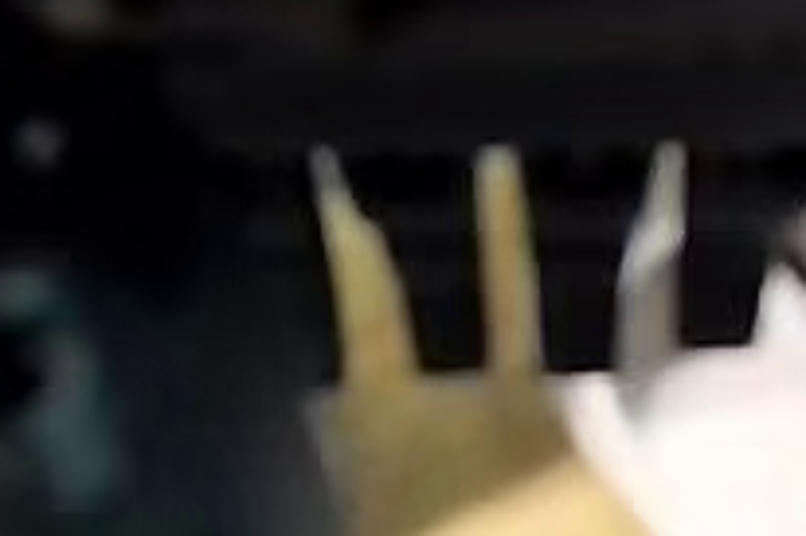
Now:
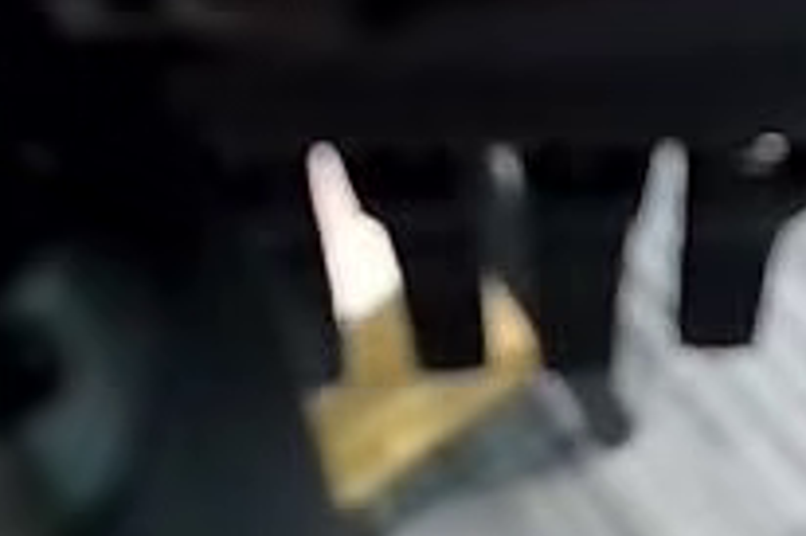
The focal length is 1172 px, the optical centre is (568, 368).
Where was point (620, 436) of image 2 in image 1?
out of view
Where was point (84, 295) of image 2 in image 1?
on the gripper
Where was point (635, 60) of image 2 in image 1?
on the gripper
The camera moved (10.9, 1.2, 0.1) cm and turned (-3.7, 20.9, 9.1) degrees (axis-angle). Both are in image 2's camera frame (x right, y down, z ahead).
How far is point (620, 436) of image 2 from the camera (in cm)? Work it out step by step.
Match in image 1: out of view, so can't triangulate
Depth ≈ 67.1 cm
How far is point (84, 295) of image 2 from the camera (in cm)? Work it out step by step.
Match in image 1: it moves with the camera, so can't triangulate
Depth ≈ 7.3 cm
